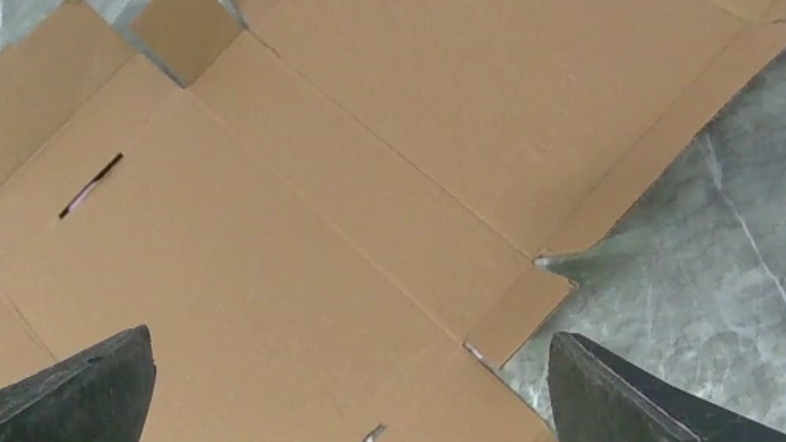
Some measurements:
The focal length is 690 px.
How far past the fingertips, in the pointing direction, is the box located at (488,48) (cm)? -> 29.2 cm
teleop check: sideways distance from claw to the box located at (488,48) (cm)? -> right 7.4 cm
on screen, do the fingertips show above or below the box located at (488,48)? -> below
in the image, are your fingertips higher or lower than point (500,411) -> higher
